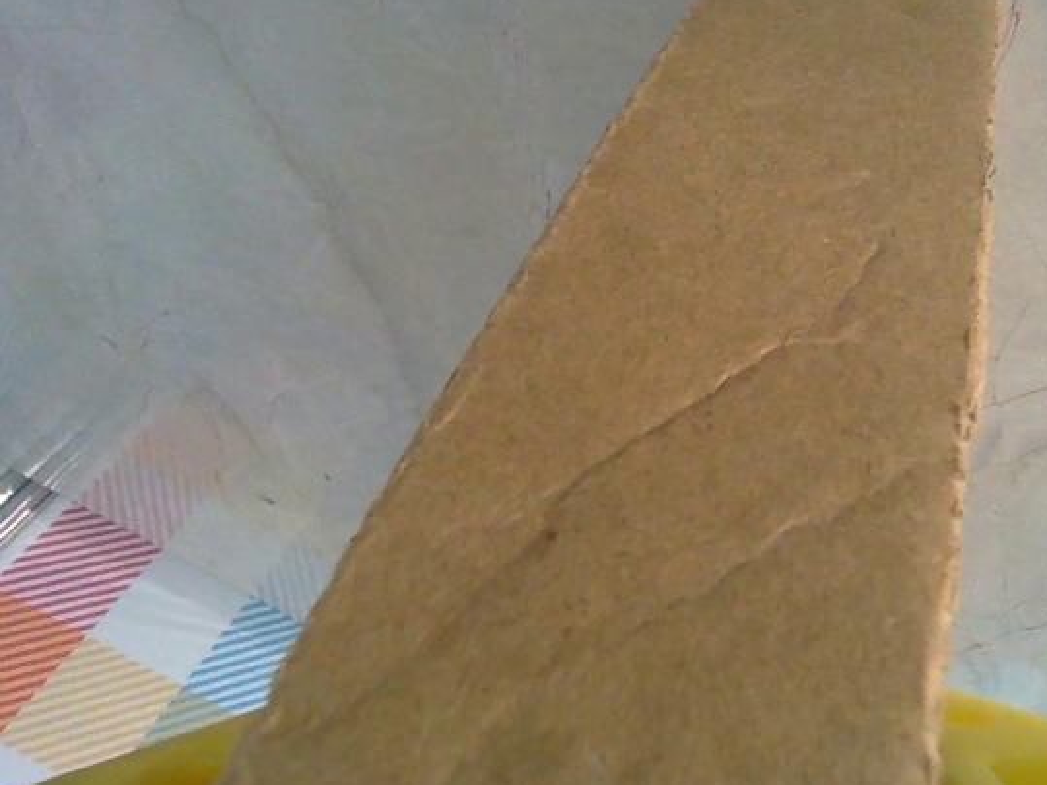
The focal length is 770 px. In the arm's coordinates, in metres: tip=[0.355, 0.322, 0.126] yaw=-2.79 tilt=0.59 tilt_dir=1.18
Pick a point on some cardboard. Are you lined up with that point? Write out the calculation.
Cardboard: at (624, 642)
Spot straight below the gripper: (843, 217)
Error right in the picture ~ 0.004 m
Error up in the picture ~ 0.039 m, after correcting for the viewing angle (in raw pixels, the point is below the landing spot)
Picture right, in the arm's axes = (cos(yaw), sin(yaw)) = (cos(-2.79), sin(-2.79)) = (-0.939, -0.344)
Picture up, in the arm's axes = (-sin(yaw), cos(yaw)) = (0.344, -0.939)
Move = error right * picture right + error up * picture up = 0.004 * (-0.939, -0.344) + 0.039 * (0.344, -0.939) = (0.010, -0.038) m
Goal = tip + move = (0.355, 0.322) + (0.010, -0.038) = (0.365, 0.284) m
Length of the move = sqrt(0.010**2 + (-0.038)**2) = 0.039 m
Lined up (within 0.02 m)? 0.039 >= 0.02, so no
